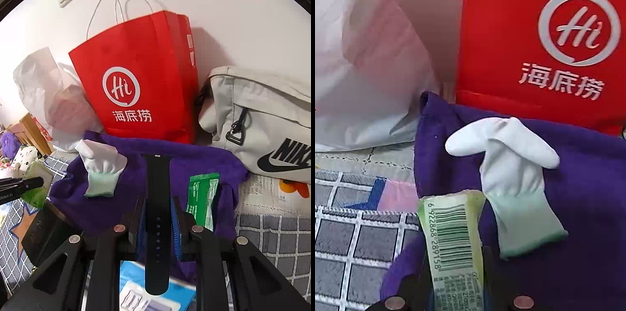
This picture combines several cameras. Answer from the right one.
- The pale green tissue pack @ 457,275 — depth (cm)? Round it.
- 9 cm
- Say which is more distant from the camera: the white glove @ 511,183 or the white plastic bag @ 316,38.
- The white glove
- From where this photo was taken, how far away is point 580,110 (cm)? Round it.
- 29 cm
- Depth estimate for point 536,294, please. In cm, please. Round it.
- 19 cm
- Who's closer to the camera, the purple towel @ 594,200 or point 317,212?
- Point 317,212
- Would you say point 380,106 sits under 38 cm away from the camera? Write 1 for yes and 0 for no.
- 1
